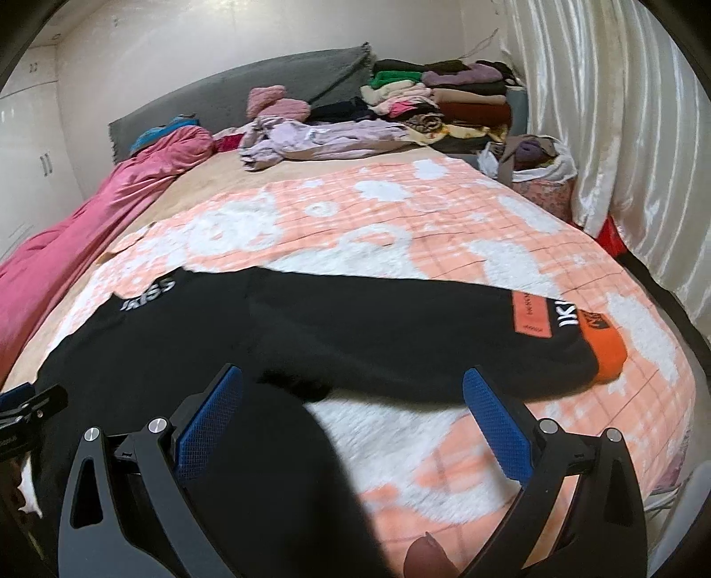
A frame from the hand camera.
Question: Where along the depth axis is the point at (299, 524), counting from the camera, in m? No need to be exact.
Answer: 0.12

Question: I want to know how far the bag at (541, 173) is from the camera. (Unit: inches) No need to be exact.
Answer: 40

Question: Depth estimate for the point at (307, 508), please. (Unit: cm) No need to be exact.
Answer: 12

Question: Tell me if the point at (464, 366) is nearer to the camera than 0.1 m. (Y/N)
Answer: N

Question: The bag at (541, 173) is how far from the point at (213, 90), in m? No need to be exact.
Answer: 2.14

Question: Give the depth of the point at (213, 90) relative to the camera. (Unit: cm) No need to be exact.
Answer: 136

